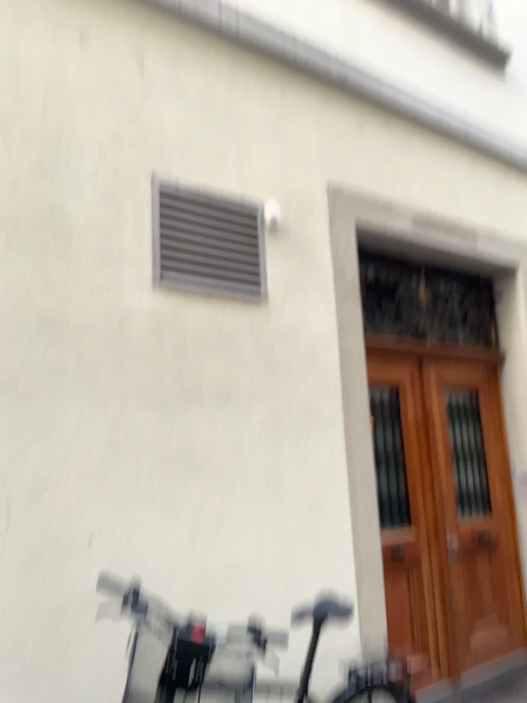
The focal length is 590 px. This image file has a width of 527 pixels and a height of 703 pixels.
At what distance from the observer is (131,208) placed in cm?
252

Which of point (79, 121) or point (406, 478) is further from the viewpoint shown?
point (406, 478)

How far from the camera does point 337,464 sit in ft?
9.57

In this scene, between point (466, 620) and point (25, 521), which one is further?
point (466, 620)

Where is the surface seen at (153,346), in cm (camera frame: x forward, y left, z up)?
(246, 46, 1)

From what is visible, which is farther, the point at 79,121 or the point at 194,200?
the point at 194,200

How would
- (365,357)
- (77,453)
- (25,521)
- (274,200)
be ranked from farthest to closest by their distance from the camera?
(365,357)
(274,200)
(77,453)
(25,521)

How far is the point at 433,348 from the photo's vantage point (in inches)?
156

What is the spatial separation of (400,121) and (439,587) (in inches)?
115

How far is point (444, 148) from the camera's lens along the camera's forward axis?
404 cm

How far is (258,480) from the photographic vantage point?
264 centimetres

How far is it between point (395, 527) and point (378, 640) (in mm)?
779

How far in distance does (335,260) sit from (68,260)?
1423 millimetres

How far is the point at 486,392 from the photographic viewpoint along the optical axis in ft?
14.0

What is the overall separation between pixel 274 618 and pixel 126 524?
2.71ft

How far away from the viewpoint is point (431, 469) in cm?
378

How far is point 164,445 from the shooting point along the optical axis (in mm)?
2404

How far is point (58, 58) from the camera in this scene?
2.44 metres

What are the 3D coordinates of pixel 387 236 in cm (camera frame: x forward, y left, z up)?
(358, -74, 68)

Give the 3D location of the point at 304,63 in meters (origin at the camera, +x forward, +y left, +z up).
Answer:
(3.27, -0.22, 1.57)

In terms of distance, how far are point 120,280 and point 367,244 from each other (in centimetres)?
179

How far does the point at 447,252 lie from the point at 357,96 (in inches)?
46.6

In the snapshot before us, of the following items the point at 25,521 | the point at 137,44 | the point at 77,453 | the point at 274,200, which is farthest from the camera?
the point at 274,200
